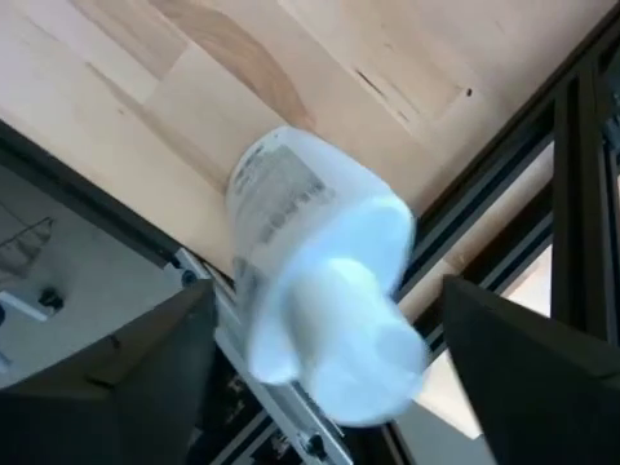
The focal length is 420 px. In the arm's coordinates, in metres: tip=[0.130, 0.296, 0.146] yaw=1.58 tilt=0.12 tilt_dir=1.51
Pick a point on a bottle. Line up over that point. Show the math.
Bottle: at (322, 220)
Spot straight below the gripper: (338, 301)
Gap right in the picture: about -0.004 m
Gap up in the picture: about 0.020 m
Picture right, in the arm's axes = (cos(yaw), sin(yaw)) = (cos(1.58), sin(1.58)) = (-0.009, 1.000)
Picture up, in the arm's axes = (-sin(yaw), cos(yaw)) = (-1.000, -0.009)
Move = gap right * picture right + gap up * picture up = -0.004 * (-0.009, 1.000) + 0.020 * (-1.000, -0.009) = (-0.020, -0.004) m
New position = tip + move = (0.130, 0.296) + (-0.020, -0.004) = (0.110, 0.292) m
Distance to move = sqrt((-0.020)^2 + (-0.004)^2) = 0.02040 m
Lined up to begin with (within 0.02 m)? 0.02040 >= 0.02, so no
